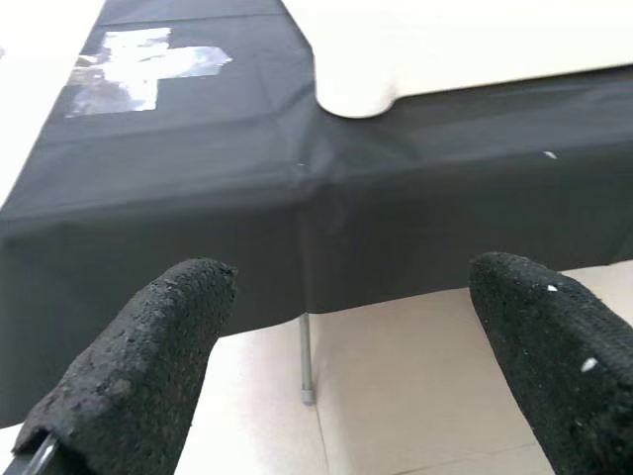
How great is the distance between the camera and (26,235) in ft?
0.79

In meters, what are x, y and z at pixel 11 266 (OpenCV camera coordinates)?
(-0.193, 0.018, 0.249)

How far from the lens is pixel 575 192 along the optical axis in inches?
11.63

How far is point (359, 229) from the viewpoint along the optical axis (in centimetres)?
28.7

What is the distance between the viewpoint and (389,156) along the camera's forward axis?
0.901 feet

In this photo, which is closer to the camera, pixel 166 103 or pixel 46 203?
pixel 46 203

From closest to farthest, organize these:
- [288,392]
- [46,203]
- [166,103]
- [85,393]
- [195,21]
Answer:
[85,393], [46,203], [166,103], [195,21], [288,392]

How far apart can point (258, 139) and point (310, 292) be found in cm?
12.5

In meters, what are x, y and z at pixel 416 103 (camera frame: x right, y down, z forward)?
(0.072, -0.102, 0.308)

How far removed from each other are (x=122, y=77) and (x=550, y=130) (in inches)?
13.90

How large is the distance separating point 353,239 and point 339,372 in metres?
0.66

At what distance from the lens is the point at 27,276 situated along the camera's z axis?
0.26 meters

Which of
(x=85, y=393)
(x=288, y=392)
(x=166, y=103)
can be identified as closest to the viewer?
(x=85, y=393)

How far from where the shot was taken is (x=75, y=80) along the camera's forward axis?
350mm

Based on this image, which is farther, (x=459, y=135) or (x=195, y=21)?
(x=195, y=21)

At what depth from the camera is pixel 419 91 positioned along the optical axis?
299 mm

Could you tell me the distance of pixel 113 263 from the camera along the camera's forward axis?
266 mm

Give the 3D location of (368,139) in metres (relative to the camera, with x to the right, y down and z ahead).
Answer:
(0.033, -0.069, 0.286)

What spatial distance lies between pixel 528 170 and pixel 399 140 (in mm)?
92

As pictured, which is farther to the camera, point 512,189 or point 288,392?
point 288,392

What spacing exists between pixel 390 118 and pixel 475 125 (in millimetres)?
62

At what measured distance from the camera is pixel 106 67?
366 mm

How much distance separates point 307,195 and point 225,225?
5.8cm
